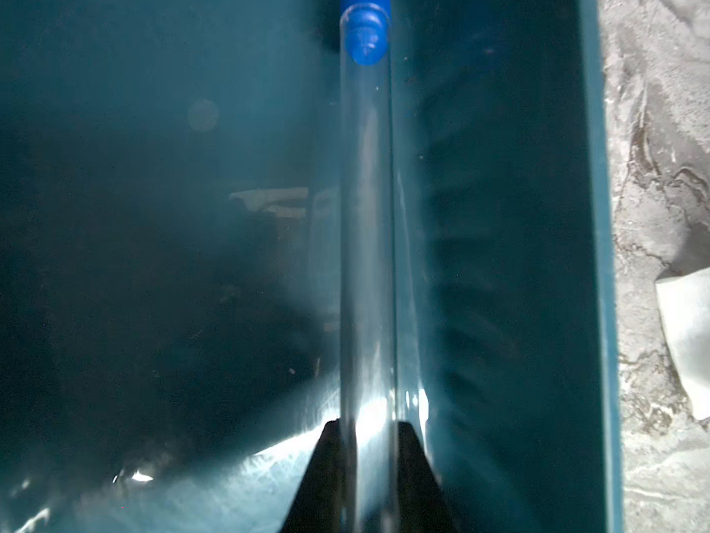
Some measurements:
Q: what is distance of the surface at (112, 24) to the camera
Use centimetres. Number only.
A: 9.2
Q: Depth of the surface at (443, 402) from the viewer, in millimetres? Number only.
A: 131
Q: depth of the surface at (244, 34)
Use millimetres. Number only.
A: 103
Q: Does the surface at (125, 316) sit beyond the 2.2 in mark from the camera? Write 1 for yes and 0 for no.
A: 1
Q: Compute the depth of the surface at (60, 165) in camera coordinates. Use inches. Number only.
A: 3.6
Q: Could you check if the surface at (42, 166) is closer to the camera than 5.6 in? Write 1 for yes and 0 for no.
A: 1
